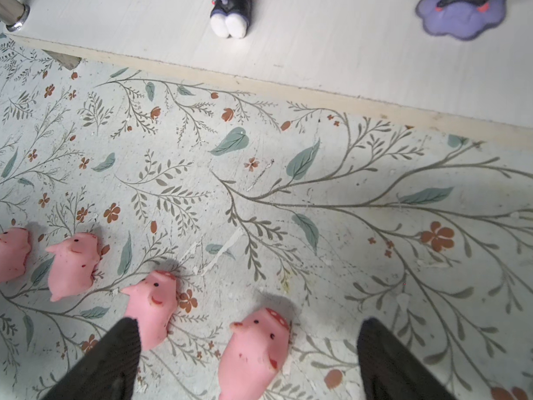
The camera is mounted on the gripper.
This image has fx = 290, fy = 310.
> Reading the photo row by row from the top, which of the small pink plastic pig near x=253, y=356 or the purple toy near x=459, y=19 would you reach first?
the purple toy
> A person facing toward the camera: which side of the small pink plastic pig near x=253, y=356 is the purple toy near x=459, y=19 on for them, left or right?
left
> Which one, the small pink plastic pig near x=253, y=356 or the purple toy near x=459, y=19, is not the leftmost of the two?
the purple toy
